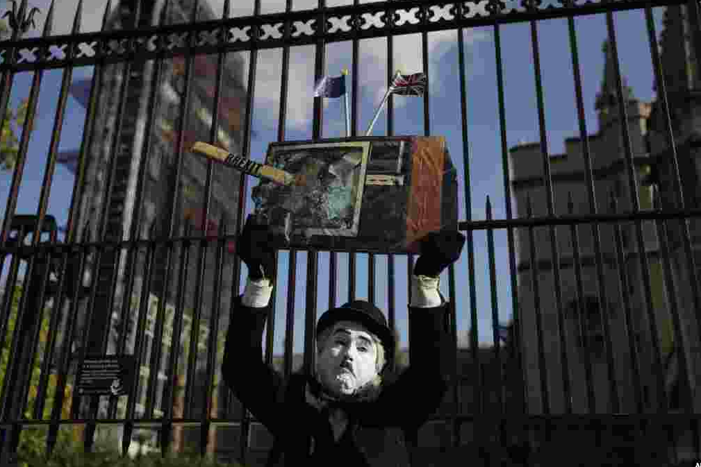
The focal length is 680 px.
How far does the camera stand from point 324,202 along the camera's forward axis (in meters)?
4.12

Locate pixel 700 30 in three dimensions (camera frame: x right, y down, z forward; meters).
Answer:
(2.75, -1.59, 5.37)

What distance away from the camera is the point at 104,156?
3535 cm

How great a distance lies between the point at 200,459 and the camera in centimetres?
459

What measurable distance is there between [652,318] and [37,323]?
16.0 feet

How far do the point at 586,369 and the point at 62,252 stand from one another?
14.5ft

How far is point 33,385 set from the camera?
1550 cm

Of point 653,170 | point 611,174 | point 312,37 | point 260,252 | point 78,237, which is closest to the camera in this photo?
point 260,252

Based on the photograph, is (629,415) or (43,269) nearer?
(629,415)

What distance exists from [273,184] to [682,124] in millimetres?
22309

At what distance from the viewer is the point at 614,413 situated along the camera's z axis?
4584 mm

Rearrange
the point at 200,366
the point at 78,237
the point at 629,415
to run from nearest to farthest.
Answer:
the point at 629,415
the point at 78,237
the point at 200,366

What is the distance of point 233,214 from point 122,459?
33443 millimetres

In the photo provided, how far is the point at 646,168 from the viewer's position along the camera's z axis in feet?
74.6

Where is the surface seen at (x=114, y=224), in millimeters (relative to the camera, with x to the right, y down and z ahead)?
(-10615, -406, 30787)

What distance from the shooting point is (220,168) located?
3610cm

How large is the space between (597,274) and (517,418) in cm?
116

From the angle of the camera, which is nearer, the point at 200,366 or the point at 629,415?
the point at 629,415

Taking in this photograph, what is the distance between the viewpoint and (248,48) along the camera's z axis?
612cm

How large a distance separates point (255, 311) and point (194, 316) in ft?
6.34

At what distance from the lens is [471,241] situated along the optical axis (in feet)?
17.2

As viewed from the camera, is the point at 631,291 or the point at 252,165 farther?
the point at 631,291

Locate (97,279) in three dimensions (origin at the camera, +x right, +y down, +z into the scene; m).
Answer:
(-2.14, 0.39, 5.81)
